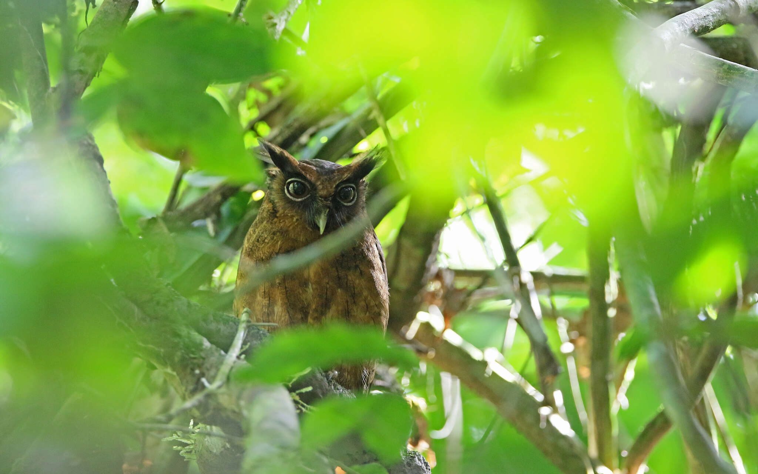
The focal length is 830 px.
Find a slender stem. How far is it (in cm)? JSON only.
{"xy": [599, 350], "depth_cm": 87.9}
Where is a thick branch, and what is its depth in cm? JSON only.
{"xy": [505, 397], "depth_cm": 94.0}
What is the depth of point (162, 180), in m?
1.04
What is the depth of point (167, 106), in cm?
38.3
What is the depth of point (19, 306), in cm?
34.9
